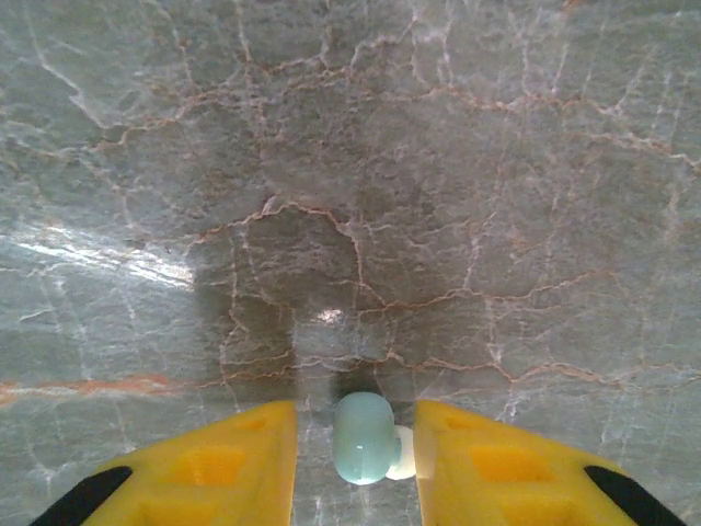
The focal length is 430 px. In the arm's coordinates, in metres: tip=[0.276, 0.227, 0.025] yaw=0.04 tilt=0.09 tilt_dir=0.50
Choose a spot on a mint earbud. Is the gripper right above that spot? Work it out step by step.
Mint earbud: at (364, 436)
Going straight down, the gripper lands at: (356, 420)
Gap right in the picture ≈ 0.002 m
Gap up in the picture ≈ -0.002 m
Picture right, in the arm's axes = (cos(yaw), sin(yaw)) = (cos(0.04), sin(0.04)) = (0.999, 0.040)
Picture up, in the arm's axes = (-sin(yaw), cos(yaw)) = (-0.040, 0.999)
Move = gap right × picture right + gap up × picture up = 0.002 × (0.999, 0.040) + (-0.002) × (-0.040, 0.999) = (0.002, -0.002) m
New position = tip + move = (0.276, 0.227) + (0.002, -0.002) = (0.278, 0.225) m
Distance to move = √(0.002² + (-0.002)²) = 0.003 m
Lined up (within 0.02 m)? 0.003 < 0.02, so yes
